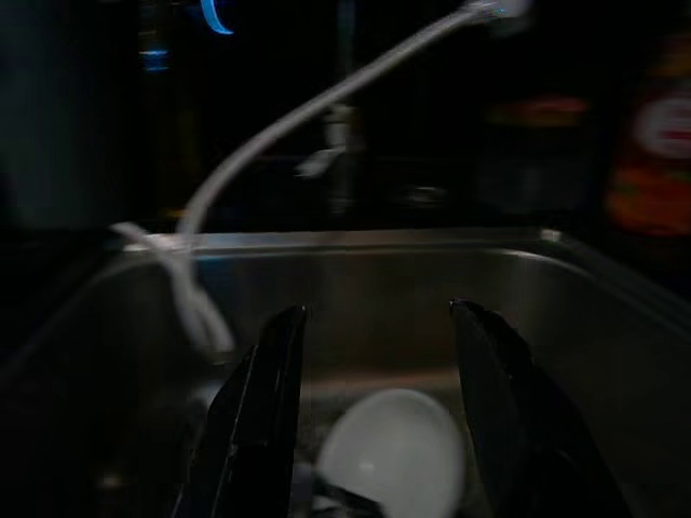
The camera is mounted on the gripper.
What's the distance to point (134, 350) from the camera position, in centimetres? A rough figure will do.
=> About 43 centimetres.
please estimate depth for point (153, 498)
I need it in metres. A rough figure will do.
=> About 0.40 metres.
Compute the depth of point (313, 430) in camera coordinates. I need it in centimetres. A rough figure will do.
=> About 50 centimetres.
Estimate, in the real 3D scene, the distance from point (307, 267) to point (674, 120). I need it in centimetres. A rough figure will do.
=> About 40 centimetres.
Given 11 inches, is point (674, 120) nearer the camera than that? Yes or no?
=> No.
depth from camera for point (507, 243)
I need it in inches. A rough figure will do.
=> About 20 inches.
